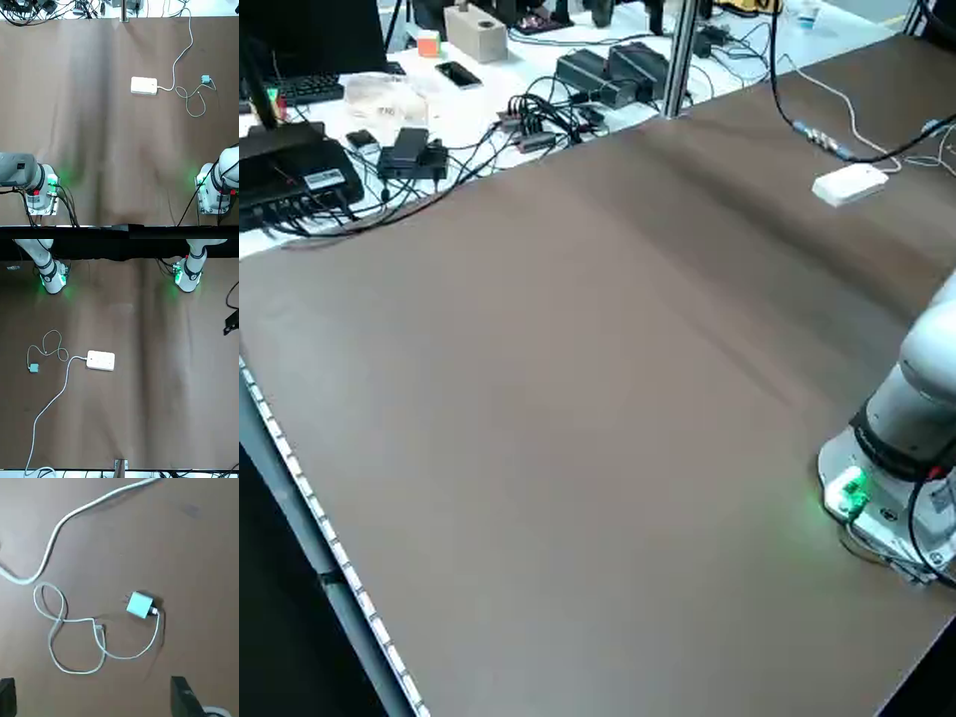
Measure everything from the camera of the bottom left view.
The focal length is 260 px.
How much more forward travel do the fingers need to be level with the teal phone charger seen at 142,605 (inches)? 14.5 inches.
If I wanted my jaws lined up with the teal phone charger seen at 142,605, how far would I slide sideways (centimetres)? 7.1 centimetres right.
